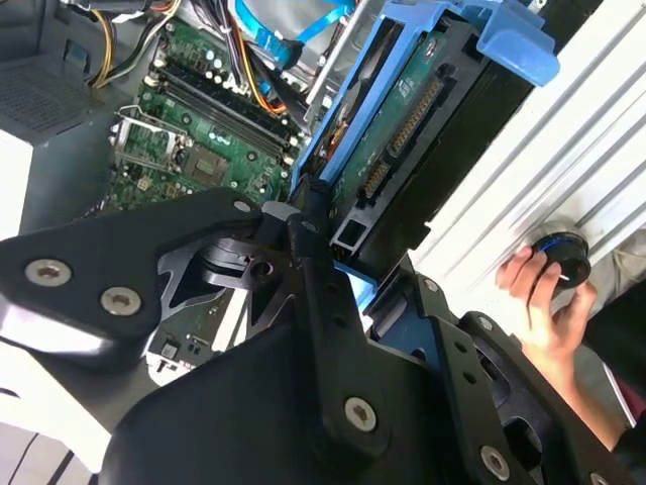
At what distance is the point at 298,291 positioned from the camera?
9.0 centimetres

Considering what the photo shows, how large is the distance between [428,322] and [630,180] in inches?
17.44

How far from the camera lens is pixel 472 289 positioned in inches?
20.12

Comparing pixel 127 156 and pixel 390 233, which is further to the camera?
pixel 127 156

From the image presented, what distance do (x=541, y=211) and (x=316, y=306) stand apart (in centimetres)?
44.4

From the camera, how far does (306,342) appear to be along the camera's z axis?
0.247ft

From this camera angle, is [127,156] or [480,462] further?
[127,156]

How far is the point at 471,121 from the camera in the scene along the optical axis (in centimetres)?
10.6

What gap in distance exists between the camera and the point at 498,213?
45.2 centimetres

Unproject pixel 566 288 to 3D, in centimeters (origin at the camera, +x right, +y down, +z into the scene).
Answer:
(27.2, 5.3, 43.9)

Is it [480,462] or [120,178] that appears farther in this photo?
[120,178]

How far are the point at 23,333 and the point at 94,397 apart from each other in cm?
1.5

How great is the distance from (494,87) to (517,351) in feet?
0.234

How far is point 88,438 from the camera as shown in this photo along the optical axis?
6.0cm

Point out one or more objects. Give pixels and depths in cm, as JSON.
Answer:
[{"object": "disk", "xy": [404, 130], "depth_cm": 11.0}]

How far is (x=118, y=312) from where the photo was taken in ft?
0.214

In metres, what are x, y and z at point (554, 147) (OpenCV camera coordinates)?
(0.240, -0.096, 0.407)

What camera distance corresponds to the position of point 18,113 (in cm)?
30.0
